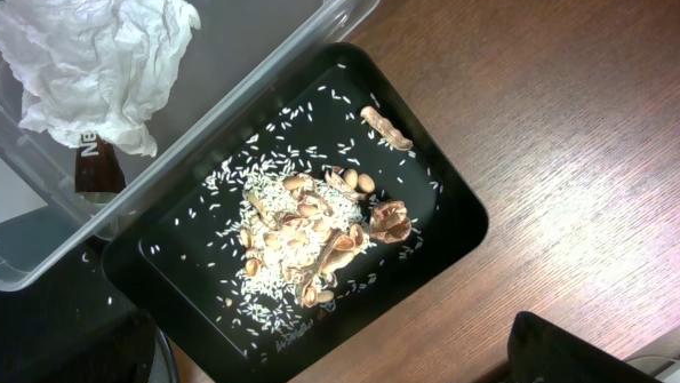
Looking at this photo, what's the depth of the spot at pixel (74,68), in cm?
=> Its depth is about 23.3 cm.
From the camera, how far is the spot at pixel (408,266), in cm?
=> Estimated at 33.2 cm.
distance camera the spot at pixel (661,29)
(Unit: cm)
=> 29.3 cm.
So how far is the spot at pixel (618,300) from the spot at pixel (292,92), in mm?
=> About 347 mm apart.
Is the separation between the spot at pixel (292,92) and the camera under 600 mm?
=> Yes
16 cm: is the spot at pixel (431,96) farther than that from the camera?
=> Yes
